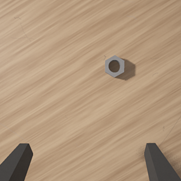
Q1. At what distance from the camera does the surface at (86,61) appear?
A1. about 17.5 centimeters

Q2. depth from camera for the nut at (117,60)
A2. about 16.3 centimeters

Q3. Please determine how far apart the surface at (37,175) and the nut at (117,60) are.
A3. about 15.5 centimeters

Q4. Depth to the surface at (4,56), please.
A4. about 18.0 centimeters

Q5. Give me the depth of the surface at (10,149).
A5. about 18.6 centimeters

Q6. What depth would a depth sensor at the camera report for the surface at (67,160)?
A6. about 18.2 centimeters

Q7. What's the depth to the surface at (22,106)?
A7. about 18.2 centimeters

